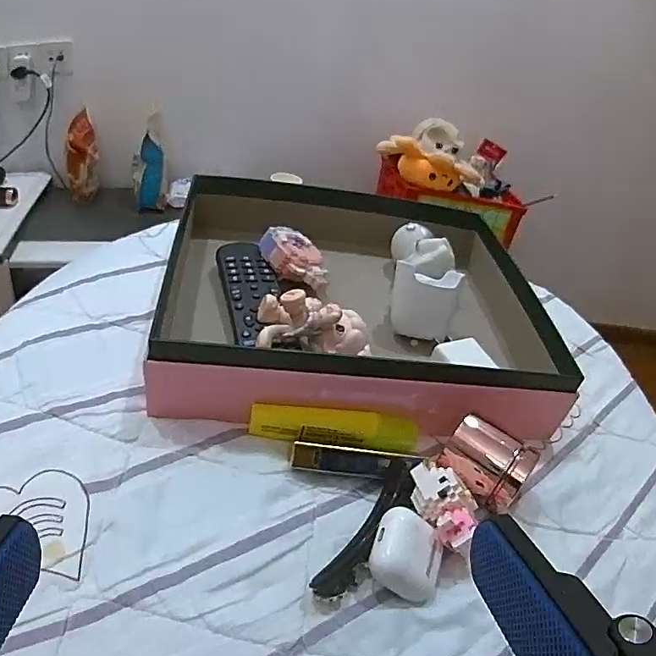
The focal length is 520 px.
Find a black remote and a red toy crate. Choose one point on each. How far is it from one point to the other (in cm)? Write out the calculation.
Black remote: pixel (246, 276), depth: about 39.7 cm
Red toy crate: pixel (505, 211), depth: about 108.4 cm
Difference in the image plane: about 67.3 cm
Depth difference = 108.4 - 39.7 = 68.7 cm
Straight-line distance = sqrt(difference in the image plane^2 + depth difference^2) = sqrt(67.3^2 + 68.7^2) = 96.2 cm
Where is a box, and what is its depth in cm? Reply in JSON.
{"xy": [200, 375], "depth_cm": 29.4}
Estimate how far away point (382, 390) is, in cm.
30.0
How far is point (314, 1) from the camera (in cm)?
97.0
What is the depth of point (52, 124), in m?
1.130
